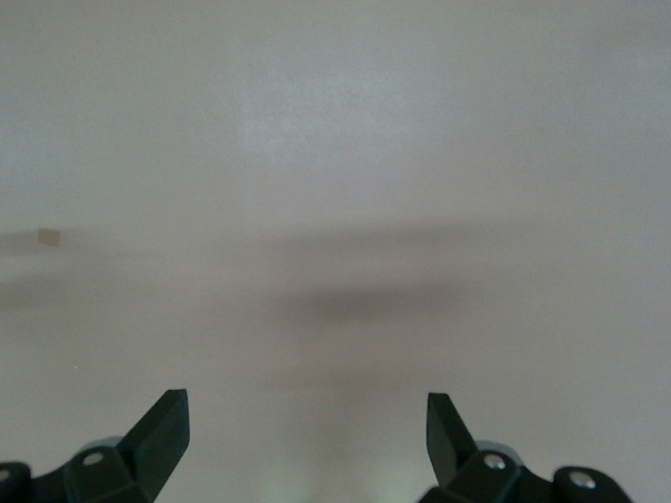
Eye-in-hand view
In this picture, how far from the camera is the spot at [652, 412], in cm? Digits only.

57.5

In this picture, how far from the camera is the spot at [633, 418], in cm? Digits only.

57.8

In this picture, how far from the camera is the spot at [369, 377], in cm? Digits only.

57.9

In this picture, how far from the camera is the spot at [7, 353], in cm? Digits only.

58.9

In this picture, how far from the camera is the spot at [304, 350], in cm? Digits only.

57.3

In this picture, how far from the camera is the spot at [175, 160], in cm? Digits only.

52.6

